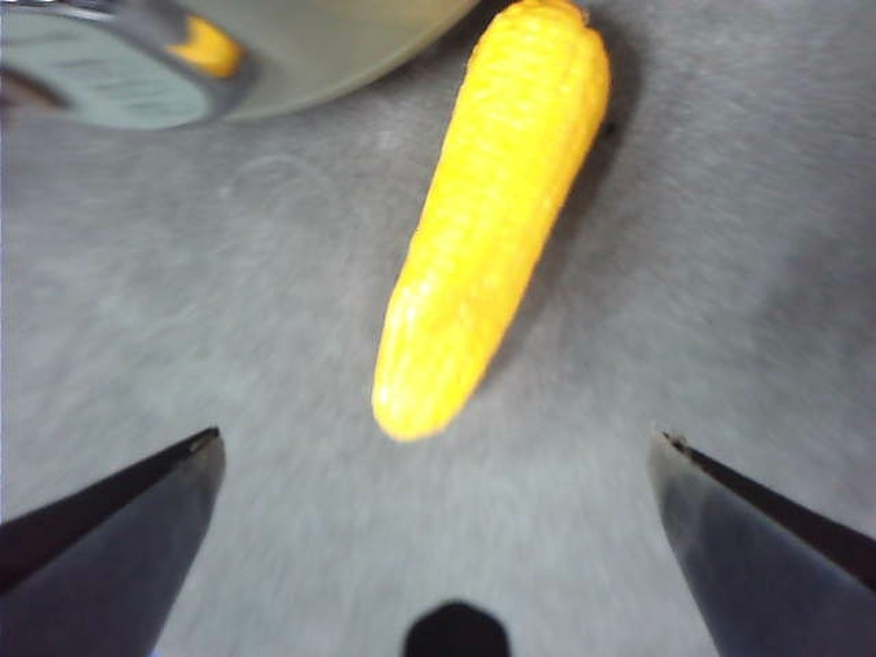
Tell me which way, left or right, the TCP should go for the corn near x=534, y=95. right
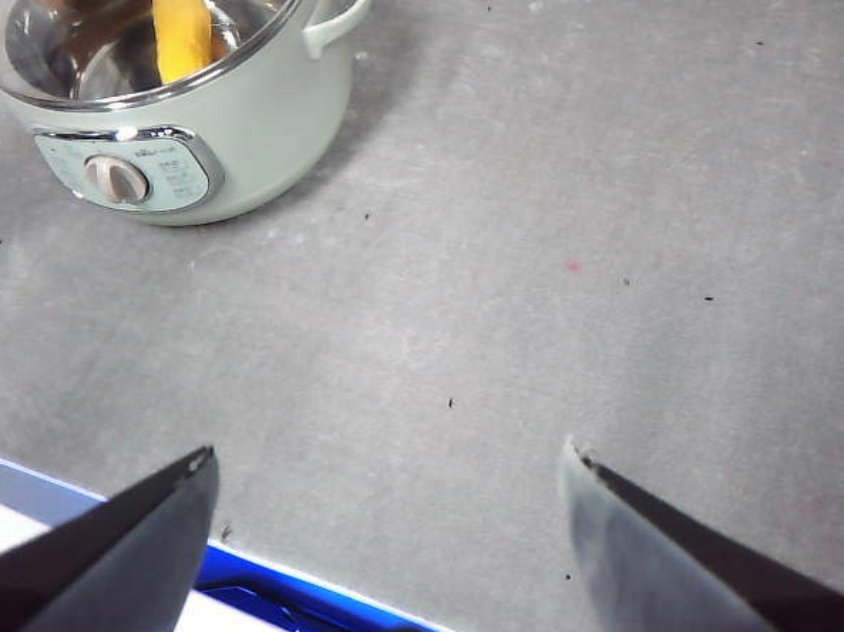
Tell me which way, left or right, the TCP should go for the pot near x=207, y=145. left
